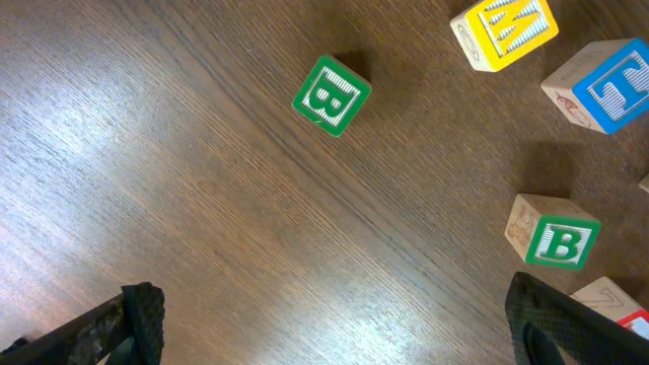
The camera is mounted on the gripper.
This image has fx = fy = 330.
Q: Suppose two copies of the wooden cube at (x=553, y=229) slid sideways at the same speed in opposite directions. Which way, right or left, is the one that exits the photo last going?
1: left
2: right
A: 1
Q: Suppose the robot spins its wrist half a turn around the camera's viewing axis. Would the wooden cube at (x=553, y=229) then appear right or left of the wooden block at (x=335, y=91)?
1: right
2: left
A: 2
